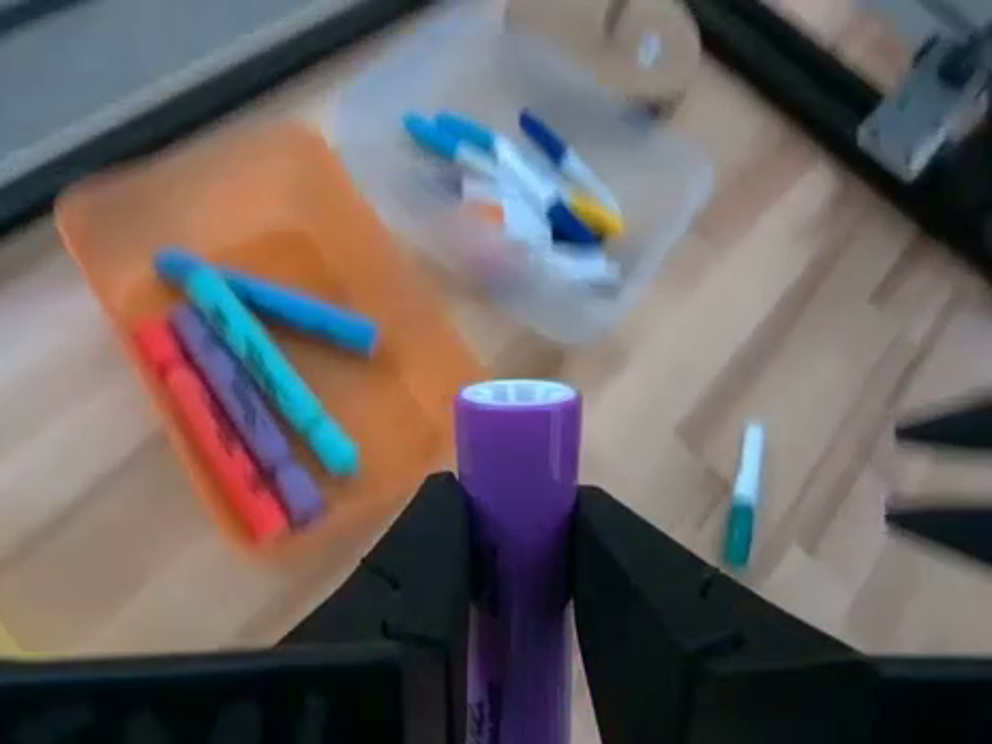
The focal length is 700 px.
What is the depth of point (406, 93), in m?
0.45
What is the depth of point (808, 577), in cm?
37.3
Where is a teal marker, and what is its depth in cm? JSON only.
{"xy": [232, 320], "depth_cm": 33.1}
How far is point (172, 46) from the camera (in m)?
1.41
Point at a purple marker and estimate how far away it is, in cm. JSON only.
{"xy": [223, 372], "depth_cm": 33.0}
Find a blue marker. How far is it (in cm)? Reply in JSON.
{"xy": [303, 311], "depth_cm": 35.2}
